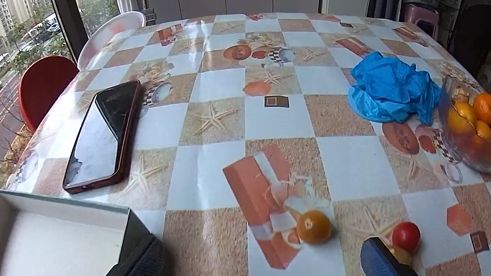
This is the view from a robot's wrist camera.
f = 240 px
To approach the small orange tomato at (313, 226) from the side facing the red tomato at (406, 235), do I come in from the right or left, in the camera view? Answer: Right.
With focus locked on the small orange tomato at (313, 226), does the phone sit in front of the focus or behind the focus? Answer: Behind the focus.
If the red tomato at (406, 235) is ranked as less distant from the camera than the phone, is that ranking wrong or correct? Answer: Correct.
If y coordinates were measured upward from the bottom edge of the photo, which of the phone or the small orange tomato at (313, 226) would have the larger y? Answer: The phone.
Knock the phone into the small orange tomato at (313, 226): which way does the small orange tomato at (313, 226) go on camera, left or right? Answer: Right.
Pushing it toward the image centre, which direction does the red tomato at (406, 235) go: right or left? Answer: Left.
